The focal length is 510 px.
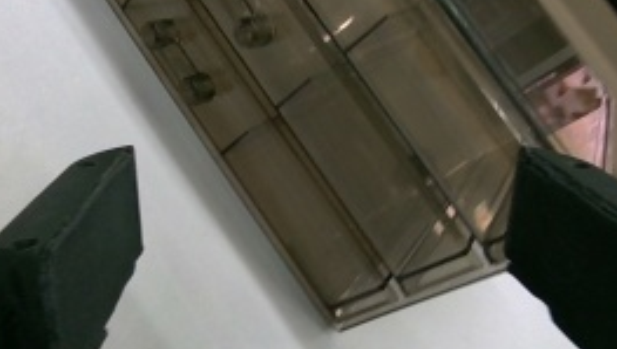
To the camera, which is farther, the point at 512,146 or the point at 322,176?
the point at 322,176

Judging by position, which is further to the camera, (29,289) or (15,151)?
(15,151)

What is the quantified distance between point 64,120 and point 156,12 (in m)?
0.055

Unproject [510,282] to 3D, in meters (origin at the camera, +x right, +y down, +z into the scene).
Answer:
(0.119, 0.063, 0.313)

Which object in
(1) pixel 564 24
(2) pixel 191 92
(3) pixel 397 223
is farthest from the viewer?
(1) pixel 564 24

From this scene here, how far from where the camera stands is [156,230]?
0.167 m

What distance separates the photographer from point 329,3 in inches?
5.99

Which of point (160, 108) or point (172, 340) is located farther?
point (160, 108)

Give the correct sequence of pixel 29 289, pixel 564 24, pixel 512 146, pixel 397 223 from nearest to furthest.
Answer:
pixel 29 289 → pixel 512 146 → pixel 397 223 → pixel 564 24

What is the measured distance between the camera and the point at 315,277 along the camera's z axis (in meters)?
0.193

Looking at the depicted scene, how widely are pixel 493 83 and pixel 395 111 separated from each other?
29 millimetres

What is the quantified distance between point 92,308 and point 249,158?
0.117 metres

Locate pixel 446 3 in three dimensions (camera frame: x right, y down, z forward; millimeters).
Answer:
(37, -46, 138)

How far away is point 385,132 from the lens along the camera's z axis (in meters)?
0.158

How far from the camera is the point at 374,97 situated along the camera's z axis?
156 millimetres

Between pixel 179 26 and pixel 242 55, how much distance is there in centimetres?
3.0

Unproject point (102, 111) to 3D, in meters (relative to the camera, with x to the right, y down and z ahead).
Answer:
(-0.072, -0.022, 0.174)

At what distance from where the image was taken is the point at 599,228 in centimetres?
7.8

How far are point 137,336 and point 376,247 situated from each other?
0.264 ft

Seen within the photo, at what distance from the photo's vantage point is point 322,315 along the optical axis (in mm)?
199

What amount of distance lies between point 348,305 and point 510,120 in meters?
0.089

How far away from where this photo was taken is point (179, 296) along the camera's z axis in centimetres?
16.3

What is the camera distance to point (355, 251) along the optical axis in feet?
0.589
